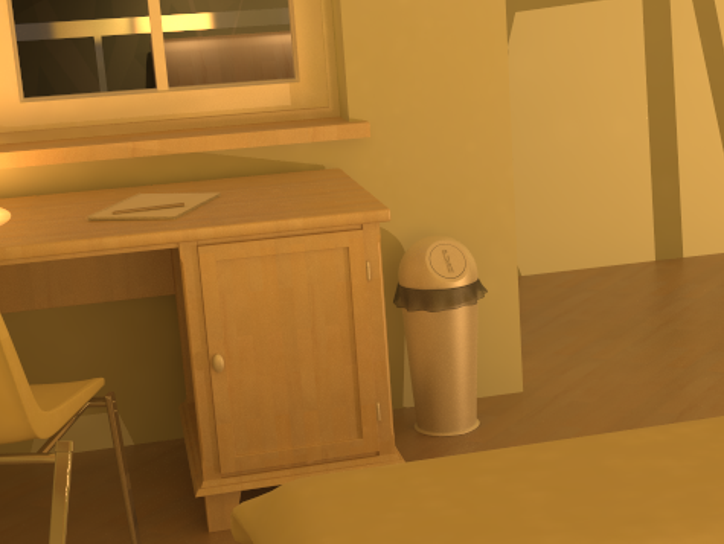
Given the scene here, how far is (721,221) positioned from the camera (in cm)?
551

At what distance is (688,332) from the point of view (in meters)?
4.44

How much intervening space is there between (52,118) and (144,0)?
1.31 feet

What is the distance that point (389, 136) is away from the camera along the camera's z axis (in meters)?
3.74

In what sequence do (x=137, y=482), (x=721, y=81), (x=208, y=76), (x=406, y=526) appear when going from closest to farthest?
(x=406, y=526), (x=137, y=482), (x=208, y=76), (x=721, y=81)

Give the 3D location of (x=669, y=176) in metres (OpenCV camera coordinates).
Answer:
(1.25, -0.39, 5.42)

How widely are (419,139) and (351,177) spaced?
0.22 meters

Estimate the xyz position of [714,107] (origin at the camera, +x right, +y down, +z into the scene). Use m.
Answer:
(1.43, -0.67, 5.39)

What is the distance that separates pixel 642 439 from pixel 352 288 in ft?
3.10

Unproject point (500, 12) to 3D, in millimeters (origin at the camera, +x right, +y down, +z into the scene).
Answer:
(384, -717, 3726)

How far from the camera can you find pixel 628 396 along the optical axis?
386 centimetres

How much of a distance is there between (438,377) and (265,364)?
0.67m

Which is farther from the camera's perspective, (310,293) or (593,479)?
(310,293)

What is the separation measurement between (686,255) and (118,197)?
2.83 m

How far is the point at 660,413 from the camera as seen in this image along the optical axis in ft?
12.1

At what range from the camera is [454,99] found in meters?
3.75

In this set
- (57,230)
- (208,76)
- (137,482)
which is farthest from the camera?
(208,76)

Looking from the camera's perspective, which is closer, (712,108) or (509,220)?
(509,220)

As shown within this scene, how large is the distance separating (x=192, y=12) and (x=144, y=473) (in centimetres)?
124

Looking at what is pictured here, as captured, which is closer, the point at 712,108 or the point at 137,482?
the point at 137,482

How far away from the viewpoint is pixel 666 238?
5474 mm

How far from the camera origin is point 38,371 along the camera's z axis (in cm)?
370

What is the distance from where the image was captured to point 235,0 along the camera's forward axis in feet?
12.3
